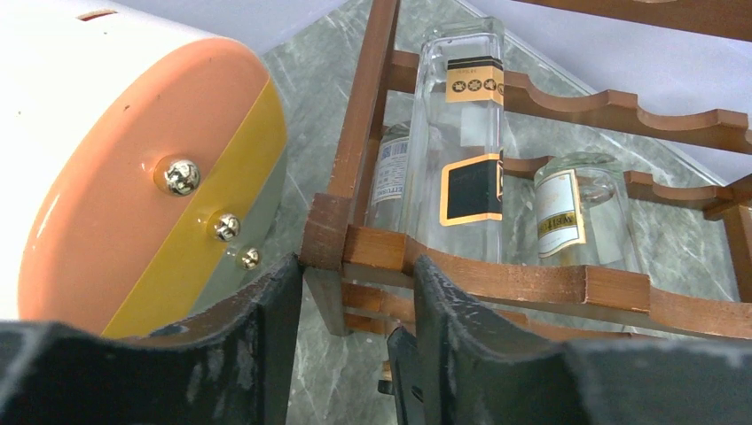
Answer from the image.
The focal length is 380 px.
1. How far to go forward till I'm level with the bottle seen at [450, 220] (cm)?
5.8
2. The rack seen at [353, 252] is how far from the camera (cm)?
14.5
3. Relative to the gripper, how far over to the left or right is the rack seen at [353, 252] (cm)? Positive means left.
+0.2
